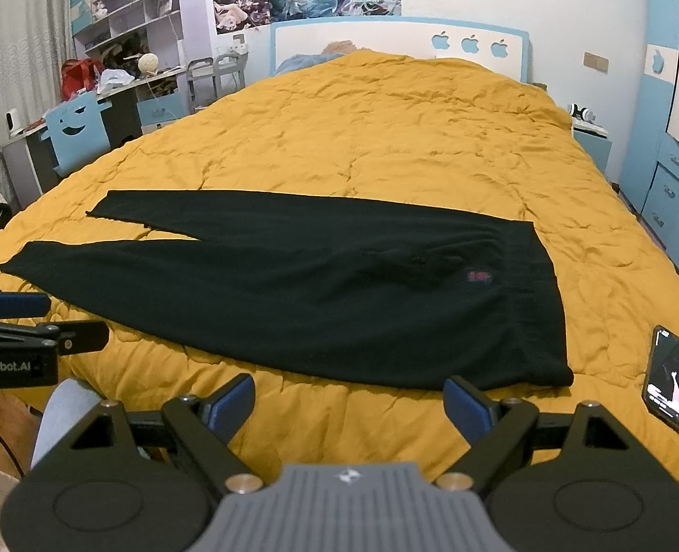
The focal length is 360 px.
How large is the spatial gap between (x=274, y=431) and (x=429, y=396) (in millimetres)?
145

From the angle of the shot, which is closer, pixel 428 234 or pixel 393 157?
pixel 428 234

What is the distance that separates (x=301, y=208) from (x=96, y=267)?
1.146 feet

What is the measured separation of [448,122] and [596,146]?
98.4 centimetres

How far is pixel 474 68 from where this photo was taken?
4.640 feet

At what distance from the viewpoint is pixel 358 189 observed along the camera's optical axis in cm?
65.4

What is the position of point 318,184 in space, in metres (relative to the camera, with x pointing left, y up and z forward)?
(0.042, 0.176, 0.679)

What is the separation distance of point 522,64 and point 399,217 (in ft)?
5.572

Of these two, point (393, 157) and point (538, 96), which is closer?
point (393, 157)

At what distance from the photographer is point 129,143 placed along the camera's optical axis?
3.018 feet

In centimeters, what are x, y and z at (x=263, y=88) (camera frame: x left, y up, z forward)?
(32.4, 78.6, 133.9)

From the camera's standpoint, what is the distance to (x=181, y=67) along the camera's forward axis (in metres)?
1.730

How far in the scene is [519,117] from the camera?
117.4cm

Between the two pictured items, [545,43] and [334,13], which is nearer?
[545,43]

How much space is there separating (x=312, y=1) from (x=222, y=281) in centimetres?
204.8

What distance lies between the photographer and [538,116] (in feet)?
3.914

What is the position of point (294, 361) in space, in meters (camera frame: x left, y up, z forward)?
(0.042, -0.079, 0.328)

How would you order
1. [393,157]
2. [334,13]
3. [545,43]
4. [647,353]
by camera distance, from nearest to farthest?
[647,353] < [393,157] < [545,43] < [334,13]

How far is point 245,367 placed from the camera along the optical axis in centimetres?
33.1

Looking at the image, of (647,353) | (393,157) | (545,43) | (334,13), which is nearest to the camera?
(647,353)

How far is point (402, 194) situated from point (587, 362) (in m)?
0.426

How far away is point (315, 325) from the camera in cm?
36.0

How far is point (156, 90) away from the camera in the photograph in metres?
1.883
